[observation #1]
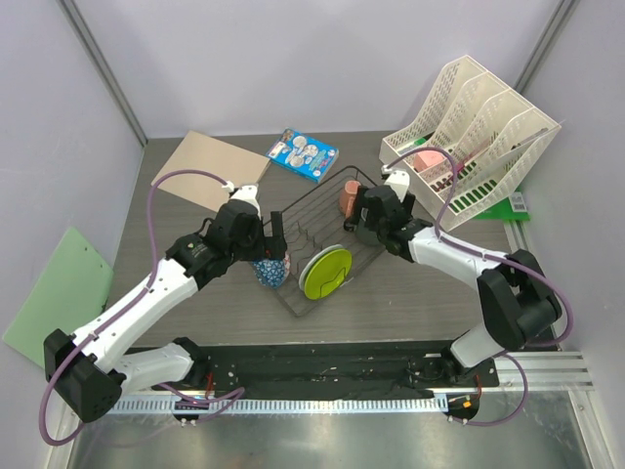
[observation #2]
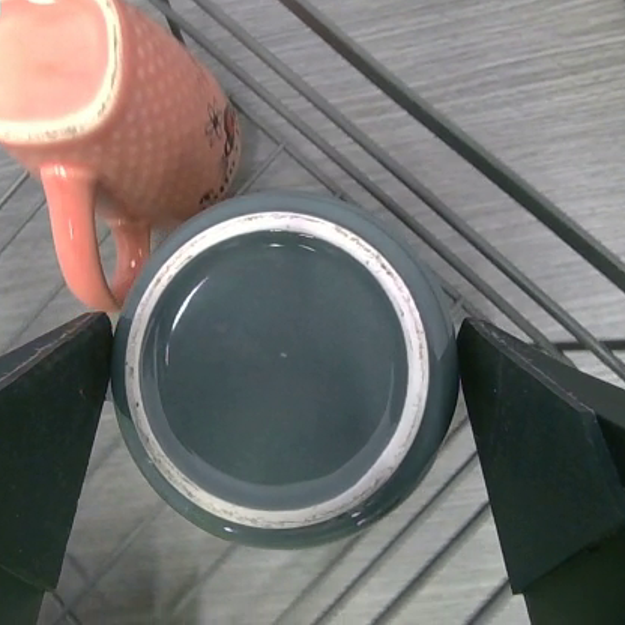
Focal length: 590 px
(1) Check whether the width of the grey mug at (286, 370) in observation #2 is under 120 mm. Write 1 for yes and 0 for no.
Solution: 1
